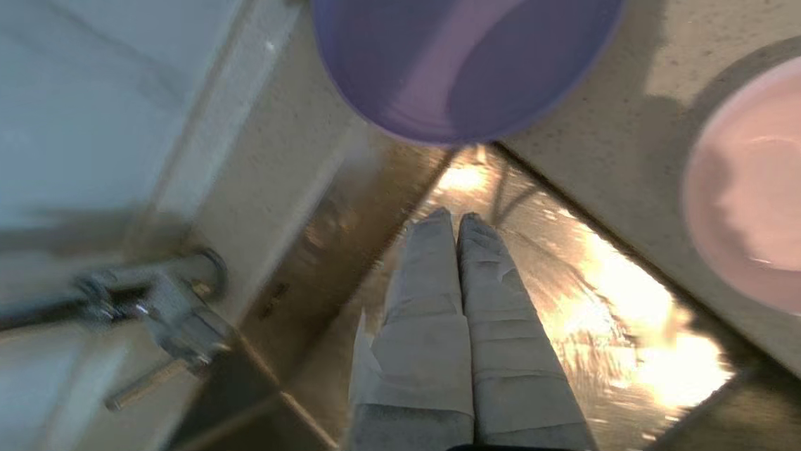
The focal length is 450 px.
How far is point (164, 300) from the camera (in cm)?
36.1
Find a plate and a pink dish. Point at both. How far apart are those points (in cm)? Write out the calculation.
Plate: pixel (463, 63), depth ≈ 30.2 cm
Pink dish: pixel (778, 183), depth ≈ 25.0 cm
Gap in the image plane ≈ 19.2 cm
Depth gap = 30.2 - 25.0 = 5.2 cm
Distance = sqrt(gap in the image plane^2 + depth gap^2) = sqrt(19.2^2 + 5.2^2) = 19.9 cm
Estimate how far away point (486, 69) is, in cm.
29.6
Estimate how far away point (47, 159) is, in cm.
29.2
